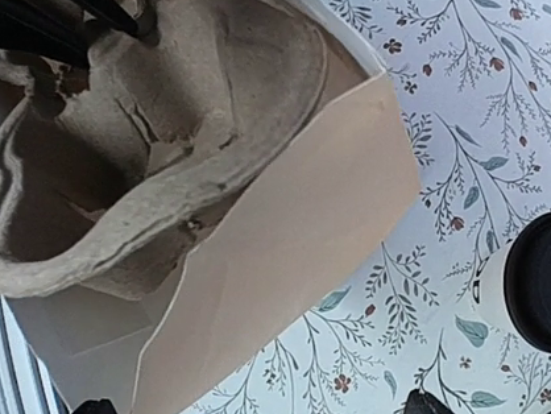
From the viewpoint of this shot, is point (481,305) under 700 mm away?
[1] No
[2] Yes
[2] Yes

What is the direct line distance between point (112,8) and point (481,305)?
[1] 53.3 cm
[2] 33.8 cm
[2] 33.8 cm

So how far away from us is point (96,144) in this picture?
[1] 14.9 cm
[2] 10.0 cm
[1] 14.9 cm

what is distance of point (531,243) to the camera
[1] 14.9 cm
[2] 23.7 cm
[2] 23.7 cm

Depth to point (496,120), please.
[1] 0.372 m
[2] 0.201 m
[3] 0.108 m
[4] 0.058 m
[1] 0.372 m

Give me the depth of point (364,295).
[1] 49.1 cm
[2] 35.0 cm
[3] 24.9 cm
[2] 35.0 cm

